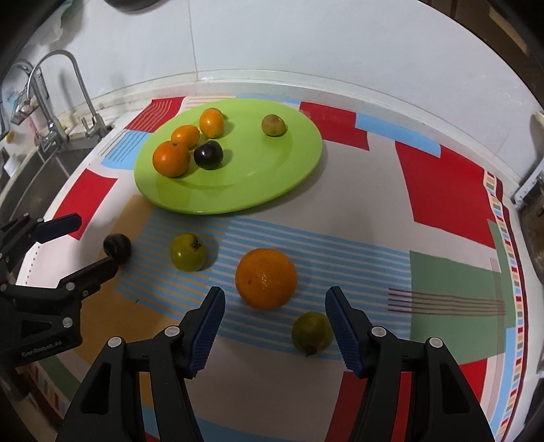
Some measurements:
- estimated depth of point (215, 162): 19.4 cm
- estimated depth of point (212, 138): 23.3 cm
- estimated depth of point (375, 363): 5.8 cm
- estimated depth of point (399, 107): 23.8 cm
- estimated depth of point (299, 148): 21.0 cm
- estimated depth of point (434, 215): 19.1 cm
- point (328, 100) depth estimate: 26.1 cm
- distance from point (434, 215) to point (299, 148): 17.4 cm
